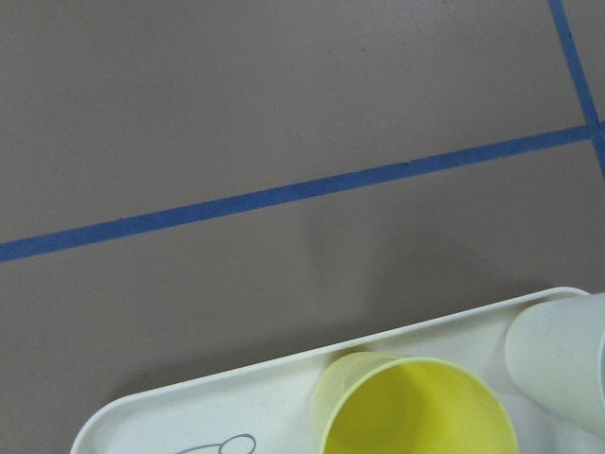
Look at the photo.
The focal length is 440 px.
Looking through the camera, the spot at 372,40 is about 27.6 cm away.
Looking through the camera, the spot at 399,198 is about 26.4 cm away.
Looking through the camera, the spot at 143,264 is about 24.1 cm away.
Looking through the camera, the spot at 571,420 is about 20.1 cm away.
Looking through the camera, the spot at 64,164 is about 24.2 cm away.
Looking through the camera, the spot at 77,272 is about 23.6 cm away.
